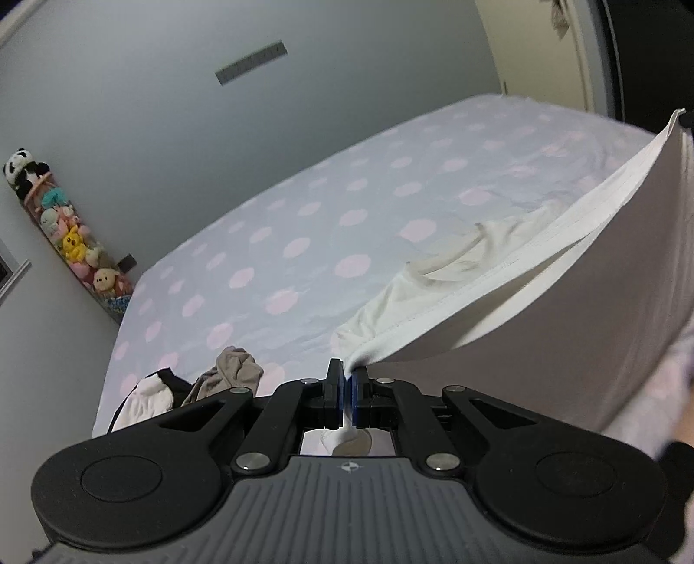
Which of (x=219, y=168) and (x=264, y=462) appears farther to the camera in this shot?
(x=219, y=168)

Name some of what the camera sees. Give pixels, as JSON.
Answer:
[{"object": "white garment", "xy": [541, 277]}]

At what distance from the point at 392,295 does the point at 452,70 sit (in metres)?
1.84

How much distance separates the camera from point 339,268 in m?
0.59

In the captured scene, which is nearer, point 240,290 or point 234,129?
point 240,290

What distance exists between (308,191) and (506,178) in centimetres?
55.9

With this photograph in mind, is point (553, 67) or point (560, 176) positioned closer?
point (560, 176)

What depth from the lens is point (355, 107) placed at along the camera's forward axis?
1557 mm

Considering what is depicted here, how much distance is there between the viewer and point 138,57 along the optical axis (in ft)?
3.41

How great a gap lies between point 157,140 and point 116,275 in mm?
819

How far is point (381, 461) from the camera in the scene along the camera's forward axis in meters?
0.06

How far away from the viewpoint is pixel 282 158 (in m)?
1.60

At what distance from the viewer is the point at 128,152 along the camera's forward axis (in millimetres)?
1300

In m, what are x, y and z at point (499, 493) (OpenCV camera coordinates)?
(0.029, 0.039, 0.048)

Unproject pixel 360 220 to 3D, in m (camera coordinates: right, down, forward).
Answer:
(0.025, -0.151, 0.684)

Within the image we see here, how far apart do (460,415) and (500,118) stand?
107.0cm

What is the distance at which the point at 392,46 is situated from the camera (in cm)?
141.7

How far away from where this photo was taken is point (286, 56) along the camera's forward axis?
51.28 inches
